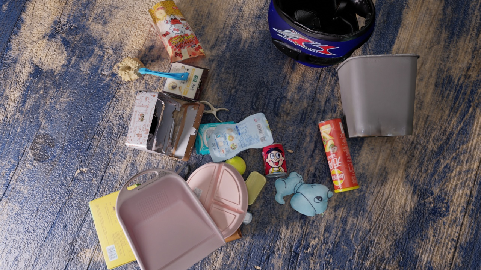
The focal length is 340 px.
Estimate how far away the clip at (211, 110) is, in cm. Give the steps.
Opposite edges: (198, 101), (223, 121)
True size across the view ≈ 9.9 cm
Size in the image = √((223 - 198)² + (121 - 101)²) = 32 px
Depth = focal length × true size / size in the image = 340 × 9.9 / 32 = 105.2 cm
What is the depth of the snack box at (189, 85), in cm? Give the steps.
Opposite edges: (168, 72), (204, 82)
True size across the view ≈ 11.9 cm
Size in the image = √((204 - 168)² + (82 - 72)²) = 37 px
Depth = focal length × true size / size in the image = 340 × 11.9 / 37 = 109.4 cm
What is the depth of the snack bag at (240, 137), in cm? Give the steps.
Opposite edges: (208, 147), (269, 126)
True size across the view ≈ 19.0 cm
Size in the image = √((269 - 208)² + (147 - 126)²) = 65 px
Depth = focal length × true size / size in the image = 340 × 19.0 / 65 = 99.4 cm
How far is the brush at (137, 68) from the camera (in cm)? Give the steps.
Opposite edges: (117, 72), (188, 72)
True size across the view ≈ 22.1 cm
Size in the image = 188 - 117 = 71 px
Depth = focal length × true size / size in the image = 340 × 22.1 / 71 = 105.8 cm
